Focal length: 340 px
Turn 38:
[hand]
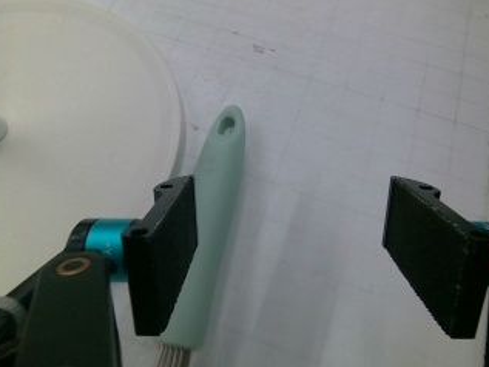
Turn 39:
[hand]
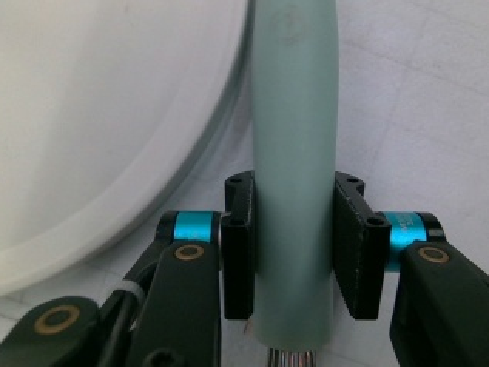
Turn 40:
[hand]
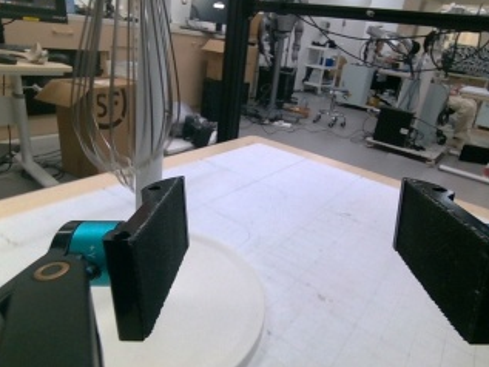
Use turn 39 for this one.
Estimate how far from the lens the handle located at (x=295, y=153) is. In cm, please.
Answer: around 8.1 cm
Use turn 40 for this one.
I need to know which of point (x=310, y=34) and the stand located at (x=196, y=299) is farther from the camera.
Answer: point (x=310, y=34)
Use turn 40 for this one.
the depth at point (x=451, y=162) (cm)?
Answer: around 337.0 cm
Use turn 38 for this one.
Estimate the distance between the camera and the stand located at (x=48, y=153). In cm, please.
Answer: around 18.3 cm
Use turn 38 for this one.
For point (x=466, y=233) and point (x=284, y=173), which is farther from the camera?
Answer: point (x=284, y=173)
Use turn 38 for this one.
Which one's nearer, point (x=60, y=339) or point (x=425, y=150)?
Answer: point (x=60, y=339)
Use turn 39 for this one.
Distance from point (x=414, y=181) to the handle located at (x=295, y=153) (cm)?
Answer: around 5.1 cm
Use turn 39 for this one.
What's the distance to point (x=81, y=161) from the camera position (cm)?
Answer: around 10.0 cm
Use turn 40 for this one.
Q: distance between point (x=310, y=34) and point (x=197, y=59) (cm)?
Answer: around 218.5 cm
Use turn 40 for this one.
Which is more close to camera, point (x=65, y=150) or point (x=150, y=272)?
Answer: point (x=150, y=272)
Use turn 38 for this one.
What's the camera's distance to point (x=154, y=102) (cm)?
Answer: around 19.6 cm
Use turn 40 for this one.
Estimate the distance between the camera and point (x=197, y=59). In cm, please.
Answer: around 359.7 cm
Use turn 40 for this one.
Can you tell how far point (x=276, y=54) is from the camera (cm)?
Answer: around 410.1 cm
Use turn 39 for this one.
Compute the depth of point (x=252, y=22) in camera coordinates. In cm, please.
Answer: around 10.4 cm
